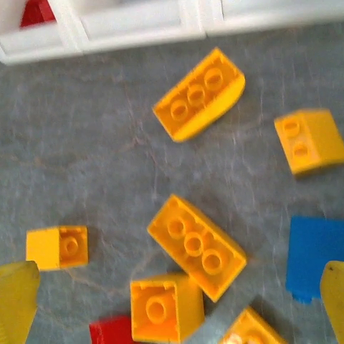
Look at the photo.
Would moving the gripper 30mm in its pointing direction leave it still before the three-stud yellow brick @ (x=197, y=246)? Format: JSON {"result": true}
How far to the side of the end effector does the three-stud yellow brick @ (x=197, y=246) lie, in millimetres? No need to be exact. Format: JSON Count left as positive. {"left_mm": -11}
